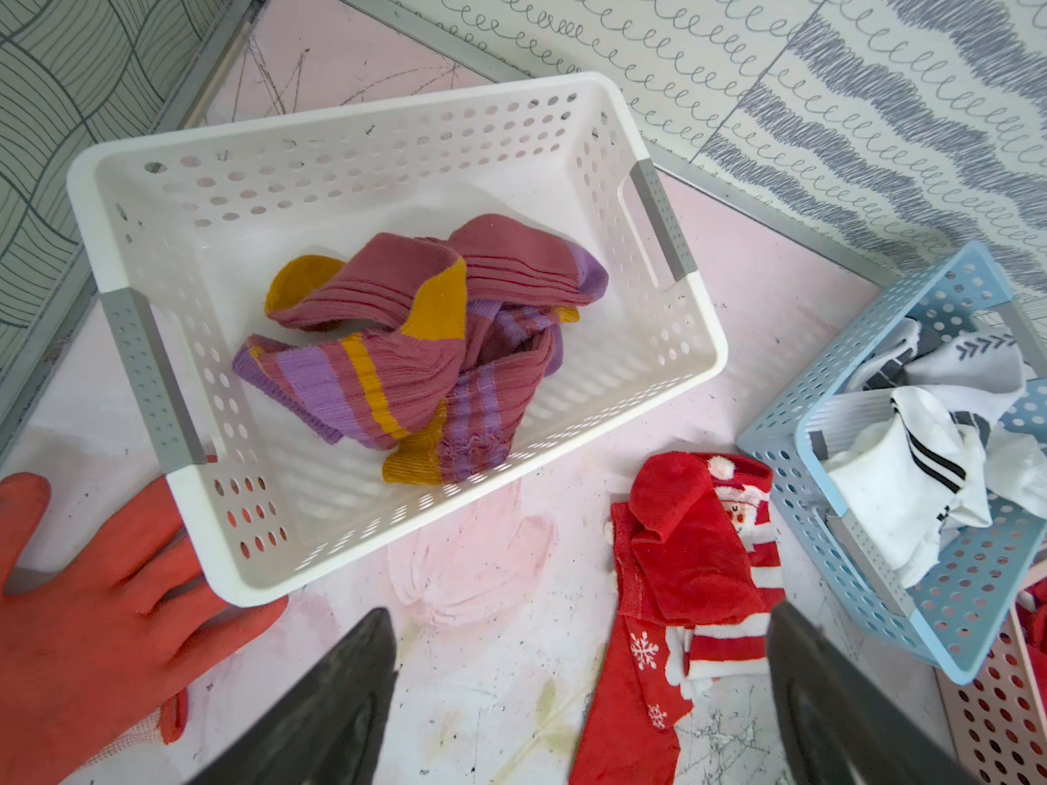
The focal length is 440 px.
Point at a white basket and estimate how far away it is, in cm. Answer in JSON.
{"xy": [400, 108], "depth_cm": 25.1}
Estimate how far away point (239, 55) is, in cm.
31.0
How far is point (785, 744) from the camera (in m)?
0.088
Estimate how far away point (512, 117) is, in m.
0.295
